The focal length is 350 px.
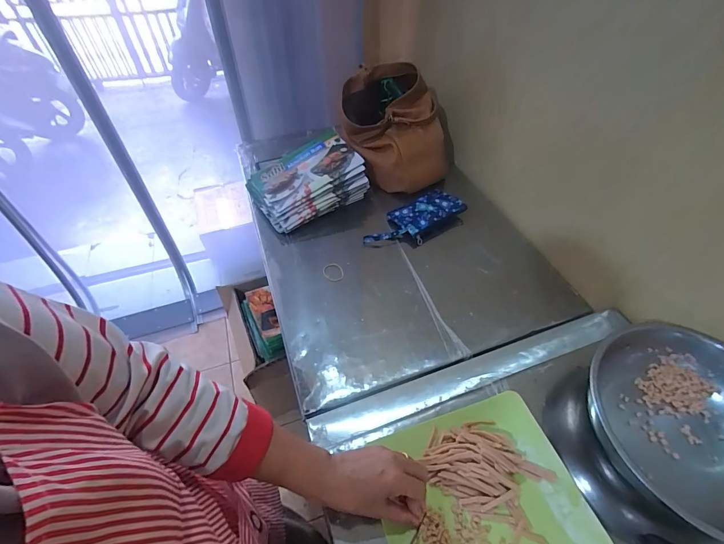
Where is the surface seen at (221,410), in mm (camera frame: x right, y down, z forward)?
(-139, 136, 349)

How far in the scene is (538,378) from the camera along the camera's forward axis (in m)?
0.53

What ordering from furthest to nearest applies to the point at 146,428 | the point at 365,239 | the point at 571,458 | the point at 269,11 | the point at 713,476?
the point at 269,11
the point at 365,239
the point at 571,458
the point at 713,476
the point at 146,428

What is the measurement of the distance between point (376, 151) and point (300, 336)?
1.775ft

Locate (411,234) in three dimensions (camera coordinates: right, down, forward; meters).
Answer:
(0.120, -0.091, 0.845)

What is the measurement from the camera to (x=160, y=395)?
1.053 feet

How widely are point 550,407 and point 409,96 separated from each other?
81.1 cm

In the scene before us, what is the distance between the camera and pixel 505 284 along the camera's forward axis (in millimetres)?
765

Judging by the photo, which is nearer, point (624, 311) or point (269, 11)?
point (624, 311)

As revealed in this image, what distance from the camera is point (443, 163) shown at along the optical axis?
93.7 cm

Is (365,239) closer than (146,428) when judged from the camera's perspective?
No

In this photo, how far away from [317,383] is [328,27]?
959mm

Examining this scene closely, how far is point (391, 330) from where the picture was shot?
689mm

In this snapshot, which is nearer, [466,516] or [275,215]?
[466,516]

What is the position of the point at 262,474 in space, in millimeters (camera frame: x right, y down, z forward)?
(-103, 210, 366)

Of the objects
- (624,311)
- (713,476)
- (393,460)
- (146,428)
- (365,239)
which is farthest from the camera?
(365,239)

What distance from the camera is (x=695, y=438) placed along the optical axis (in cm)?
48.9

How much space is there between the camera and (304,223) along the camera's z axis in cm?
88.2

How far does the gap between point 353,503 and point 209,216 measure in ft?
6.17

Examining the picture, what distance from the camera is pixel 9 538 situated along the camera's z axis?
0.16 m

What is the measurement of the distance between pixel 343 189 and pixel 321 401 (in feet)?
1.69

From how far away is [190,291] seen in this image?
5.207 ft

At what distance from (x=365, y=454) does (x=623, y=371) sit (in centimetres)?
41.3
